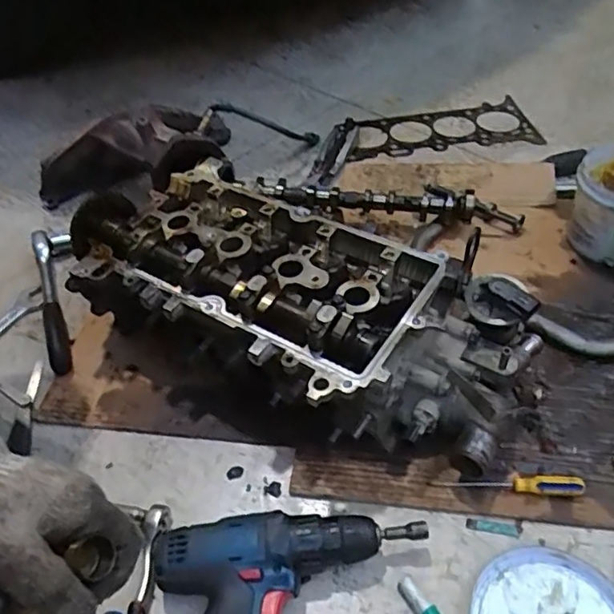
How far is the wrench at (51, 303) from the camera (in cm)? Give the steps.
Edge pixels: (54, 236), (57, 375)
Actual size across the line of sight ≈ 17.4 cm
Size in pixels = sqrt((57 - 54)^2 + (375 - 236)^2) = 139 px
Focal length ≈ 580 px
Depth = focal length * actual size / size in pixels = 580 * 17.4 / 139 = 72.6 cm
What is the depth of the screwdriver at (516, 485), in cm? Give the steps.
Edge pixels: (428, 485), (586, 485)
Actual size across the line of sight ≈ 14.2 cm
Size in pixels = 586 - 428 = 158 px
Depth = focal length * actual size / size in pixels = 580 * 14.2 / 158 = 52.1 cm
